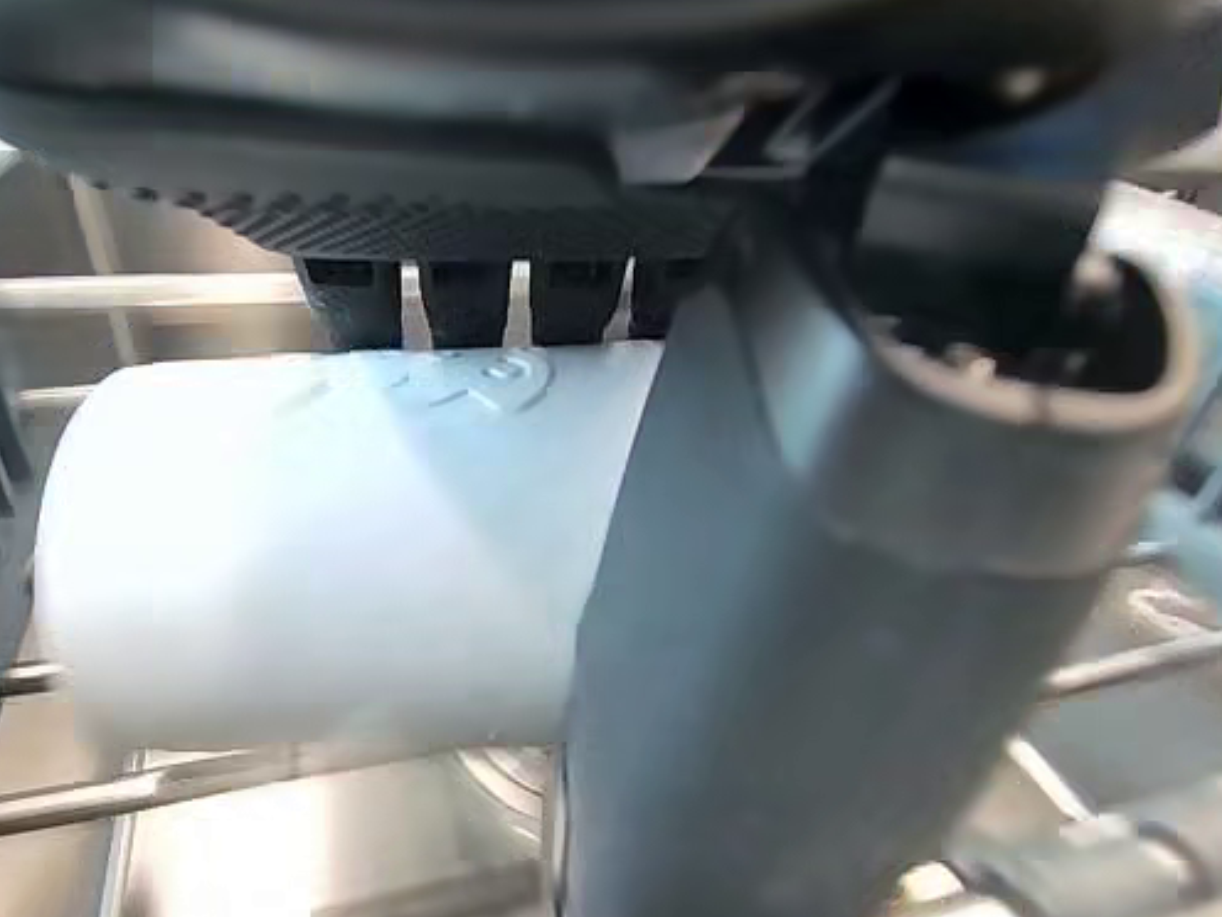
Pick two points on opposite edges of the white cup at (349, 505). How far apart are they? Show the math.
Physical span ≈ 4.9 cm
Endpoints: (344, 352), (357, 744)
Apparent span = √((357 − 344)² + (744 − 352)²) = 392 px
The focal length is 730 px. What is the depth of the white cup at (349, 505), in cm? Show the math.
Depth = focal length × physical span / apparent span = 730 × 4.9 / 392 = 9.1 cm
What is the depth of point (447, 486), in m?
0.09
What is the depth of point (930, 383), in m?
0.04
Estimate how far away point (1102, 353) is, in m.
0.05
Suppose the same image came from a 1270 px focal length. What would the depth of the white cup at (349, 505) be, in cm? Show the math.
Depth = focal length × physical span / apparent span = 1270 × 4.9 / 392 = 15.9 cm
